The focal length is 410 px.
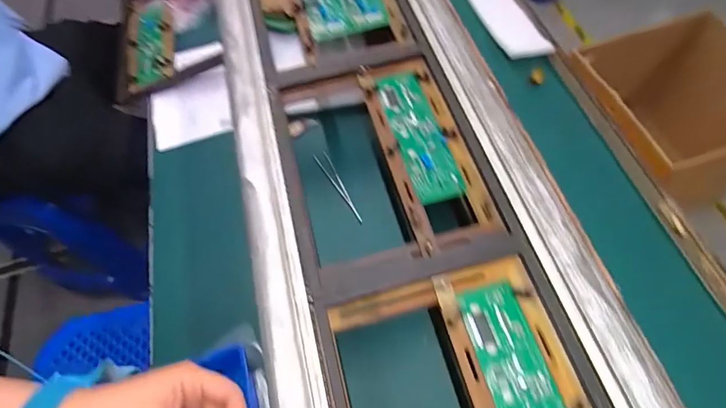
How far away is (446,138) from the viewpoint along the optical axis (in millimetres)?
489

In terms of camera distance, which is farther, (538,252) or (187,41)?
(187,41)

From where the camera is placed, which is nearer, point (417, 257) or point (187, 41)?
point (417, 257)

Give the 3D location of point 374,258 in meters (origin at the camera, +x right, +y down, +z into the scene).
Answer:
(0.012, 0.056, 0.420)

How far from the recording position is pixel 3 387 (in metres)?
0.27

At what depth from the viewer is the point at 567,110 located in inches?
23.54

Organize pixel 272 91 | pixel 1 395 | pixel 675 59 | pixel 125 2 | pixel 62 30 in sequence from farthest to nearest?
pixel 675 59 > pixel 62 30 > pixel 125 2 > pixel 272 91 > pixel 1 395

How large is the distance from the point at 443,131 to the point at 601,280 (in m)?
0.23

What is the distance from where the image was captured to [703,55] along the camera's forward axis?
111.4cm

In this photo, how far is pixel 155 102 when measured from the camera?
70.7cm

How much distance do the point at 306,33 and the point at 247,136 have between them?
0.21m

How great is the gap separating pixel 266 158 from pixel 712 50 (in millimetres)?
1277

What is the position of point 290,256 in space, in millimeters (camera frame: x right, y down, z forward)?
(-75, 54, 424)

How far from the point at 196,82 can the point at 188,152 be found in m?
0.14

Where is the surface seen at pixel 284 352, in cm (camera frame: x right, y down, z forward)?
(-7.2, 13.5, 37.2)

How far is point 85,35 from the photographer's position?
962mm

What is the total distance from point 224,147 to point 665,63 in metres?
1.26

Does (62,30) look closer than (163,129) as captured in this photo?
No

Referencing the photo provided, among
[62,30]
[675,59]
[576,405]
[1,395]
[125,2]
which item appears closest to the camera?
[1,395]

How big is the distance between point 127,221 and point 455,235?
2.401ft

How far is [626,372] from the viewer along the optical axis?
1.120ft

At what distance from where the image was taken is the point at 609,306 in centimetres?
36.9

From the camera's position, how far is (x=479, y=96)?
510mm
